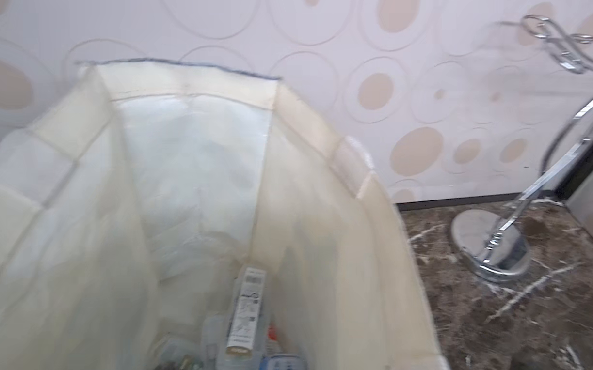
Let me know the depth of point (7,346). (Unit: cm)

18.0

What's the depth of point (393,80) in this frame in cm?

47.1

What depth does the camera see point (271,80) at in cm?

28.7

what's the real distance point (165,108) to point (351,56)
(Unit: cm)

25.7

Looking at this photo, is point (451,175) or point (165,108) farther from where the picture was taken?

point (451,175)

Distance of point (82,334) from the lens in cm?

24.5

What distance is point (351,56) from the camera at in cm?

43.9

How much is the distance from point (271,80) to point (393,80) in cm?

25.6

